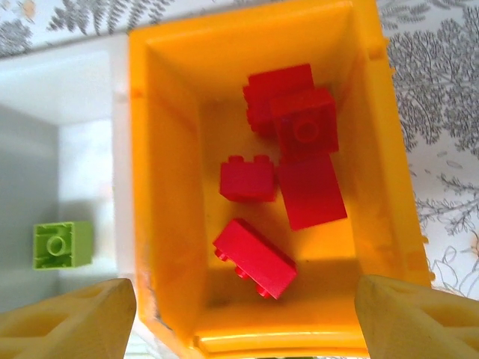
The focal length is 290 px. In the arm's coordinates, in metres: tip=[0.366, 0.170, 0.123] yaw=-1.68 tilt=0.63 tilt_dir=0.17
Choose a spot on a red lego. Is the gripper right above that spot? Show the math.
Red lego: at (260, 262)
Where the gripper would land: (269, 263)
Offset right in the picture ≈ -0.006 m
Offset up in the picture ≈ 0.000 m
Picture right, in the arm's axes = (cos(yaw), sin(yaw)) = (cos(-1.68), sin(-1.68)) = (-0.109, -0.994)
Picture up, in the arm's axes = (-sin(yaw), cos(yaw)) = (0.994, -0.109)
Move = offset right * picture right + offset up * picture up = -0.006 * (-0.109, -0.994) + 0.000 * (0.994, -0.109) = (0.001, 0.006) m
Target = tip + move = (0.366, 0.170) + (0.001, 0.006) = (0.367, 0.176) m
Distance to move = sqrt(0.001^2 + 0.006^2) = 0.006 m
Lined up (within 0.02 m)? 0.006 < 0.02, so yes
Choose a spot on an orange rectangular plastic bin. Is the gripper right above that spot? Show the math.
Orange rectangular plastic bin: at (191, 65)
Where the gripper would land: (269, 263)
Offset right in the picture ≈ -0.037 m
Offset up in the picture ≈ 0.111 m
Picture right, in the arm's axes = (cos(yaw), sin(yaw)) = (cos(-1.68), sin(-1.68)) = (-0.109, -0.994)
Picture up, in the arm's axes = (-sin(yaw), cos(yaw)) = (0.994, -0.109)
Move = offset right * picture right + offset up * picture up = -0.037 * (-0.109, -0.994) + 0.111 * (0.994, -0.109) = (0.114, 0.025) m
Target = tip + move = (0.366, 0.170) + (0.114, 0.025) = (0.480, 0.195) m
Distance to move = sqrt(0.114^2 + 0.025^2) = 0.117 m
Lined up (within 0.02 m)? 0.117 >= 0.02, so no
